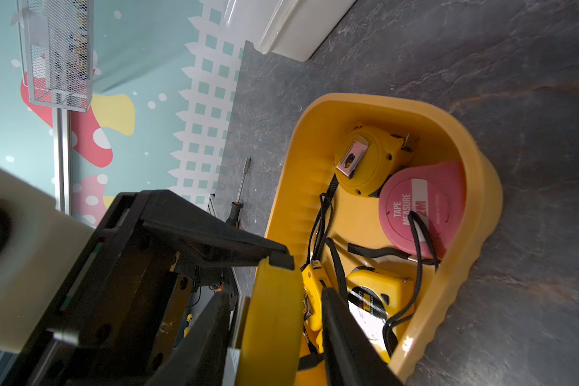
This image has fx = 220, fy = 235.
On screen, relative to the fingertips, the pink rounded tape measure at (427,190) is higher.
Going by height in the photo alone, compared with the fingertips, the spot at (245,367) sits lower.
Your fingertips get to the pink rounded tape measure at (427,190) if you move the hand 10.3 centimetres right, 1.6 centimetres up and 7.0 centimetres forward.
